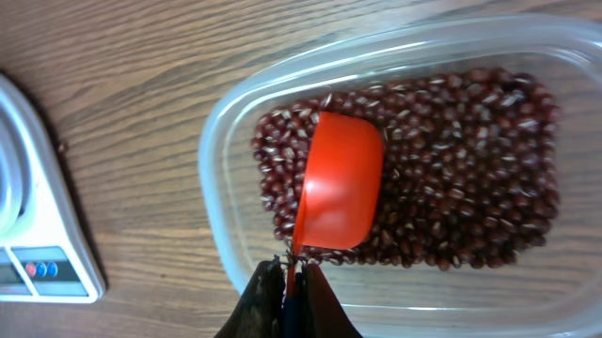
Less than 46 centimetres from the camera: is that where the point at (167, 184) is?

yes

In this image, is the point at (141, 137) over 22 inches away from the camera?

no

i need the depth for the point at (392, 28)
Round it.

about 16 centimetres

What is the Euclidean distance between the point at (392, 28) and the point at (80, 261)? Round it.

about 29 centimetres

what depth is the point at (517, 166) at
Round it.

about 13 centimetres

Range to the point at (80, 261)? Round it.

about 25 centimetres

